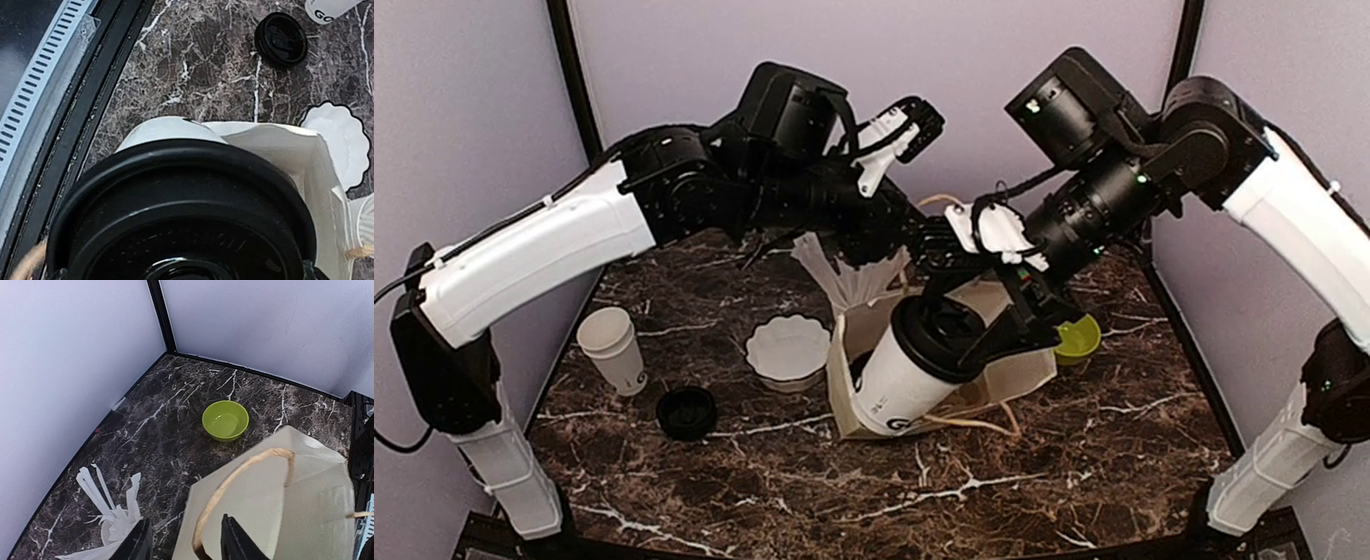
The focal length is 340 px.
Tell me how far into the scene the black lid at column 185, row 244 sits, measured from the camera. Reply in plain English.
The distance between the lens and the black lid at column 185, row 244 is 0.081 m.
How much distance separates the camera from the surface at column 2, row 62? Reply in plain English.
By my estimate, the surface at column 2, row 62 is 0.417 m from the camera.
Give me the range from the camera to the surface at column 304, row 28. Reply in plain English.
The surface at column 304, row 28 has a depth from the camera of 0.549 m.
